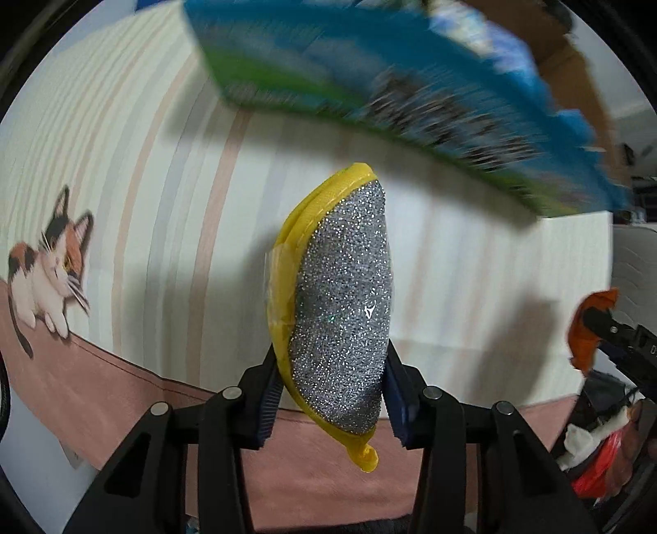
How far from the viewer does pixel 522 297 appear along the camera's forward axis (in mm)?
206

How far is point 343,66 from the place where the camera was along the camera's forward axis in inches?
3.64

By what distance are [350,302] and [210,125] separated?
0.605 feet

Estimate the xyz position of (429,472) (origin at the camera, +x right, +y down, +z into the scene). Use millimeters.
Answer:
(24, 47, 44)

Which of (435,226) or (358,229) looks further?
(435,226)

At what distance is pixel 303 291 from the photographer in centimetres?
8.1

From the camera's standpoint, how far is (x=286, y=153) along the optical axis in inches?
6.67

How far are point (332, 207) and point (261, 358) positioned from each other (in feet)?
0.46

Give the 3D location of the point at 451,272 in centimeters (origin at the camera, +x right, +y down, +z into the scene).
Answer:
(10.0, -0.4, 19.1)

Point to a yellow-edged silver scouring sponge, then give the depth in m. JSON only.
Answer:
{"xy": [341, 317], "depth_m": 0.081}

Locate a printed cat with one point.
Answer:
(50, 272)

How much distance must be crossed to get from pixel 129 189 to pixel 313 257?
0.643ft

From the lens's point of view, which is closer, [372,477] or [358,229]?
[358,229]

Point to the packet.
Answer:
[580, 346]

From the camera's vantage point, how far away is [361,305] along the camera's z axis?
82mm

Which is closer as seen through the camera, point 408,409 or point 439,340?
point 408,409

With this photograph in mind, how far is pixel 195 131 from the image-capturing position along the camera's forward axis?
15.9cm

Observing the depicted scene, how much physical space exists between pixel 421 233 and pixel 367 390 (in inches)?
5.39

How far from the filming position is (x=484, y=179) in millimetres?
181

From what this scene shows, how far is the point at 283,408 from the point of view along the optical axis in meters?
0.18
